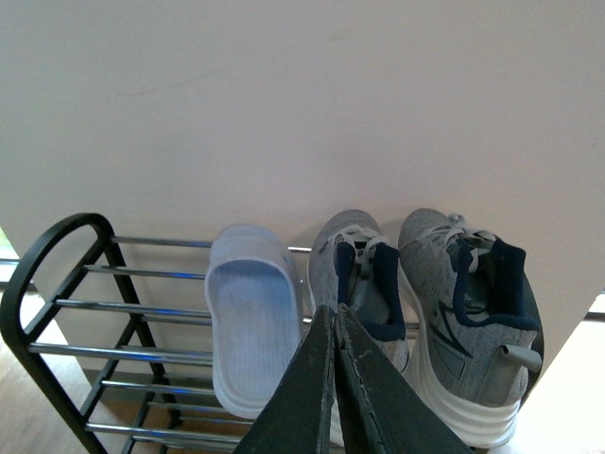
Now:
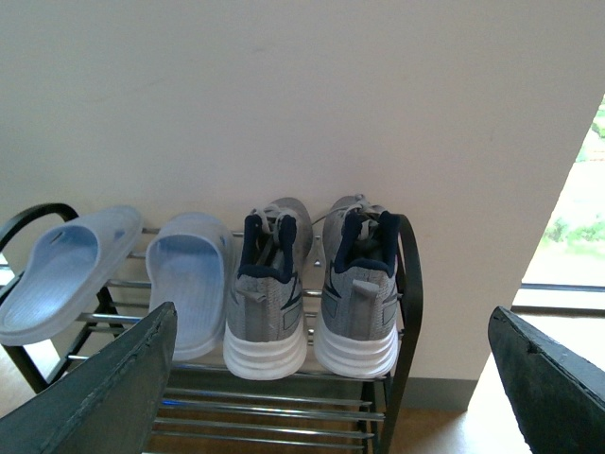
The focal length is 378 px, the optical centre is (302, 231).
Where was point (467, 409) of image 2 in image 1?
hidden
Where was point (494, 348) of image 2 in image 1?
on the gripper
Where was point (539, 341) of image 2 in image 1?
on the gripper
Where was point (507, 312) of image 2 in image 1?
on the gripper
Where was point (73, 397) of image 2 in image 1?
on the gripper
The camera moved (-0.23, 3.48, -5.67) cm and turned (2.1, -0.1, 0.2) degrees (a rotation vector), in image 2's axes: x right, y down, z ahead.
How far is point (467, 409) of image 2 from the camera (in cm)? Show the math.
Same point in image 1: hidden, so can't triangulate
Estimated depth ≈ 86.6 cm
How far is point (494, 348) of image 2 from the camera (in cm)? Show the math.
Same point in image 1: it moves with the camera, so can't triangulate
Estimated depth ≈ 9.6 cm
